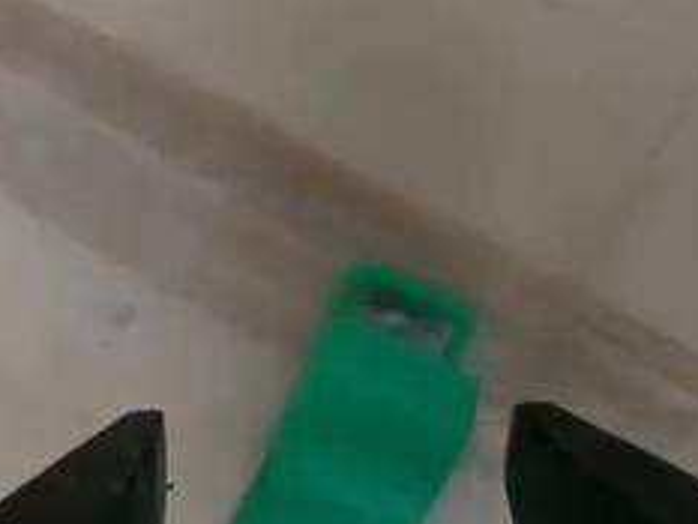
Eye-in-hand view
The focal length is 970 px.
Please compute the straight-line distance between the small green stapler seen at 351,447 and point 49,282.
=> 4.6 cm
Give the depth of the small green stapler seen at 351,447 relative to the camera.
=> 9.4 cm
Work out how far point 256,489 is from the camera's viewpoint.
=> 10.1 cm
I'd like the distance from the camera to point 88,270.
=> 11.6 cm
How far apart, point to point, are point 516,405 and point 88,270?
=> 5.3 cm
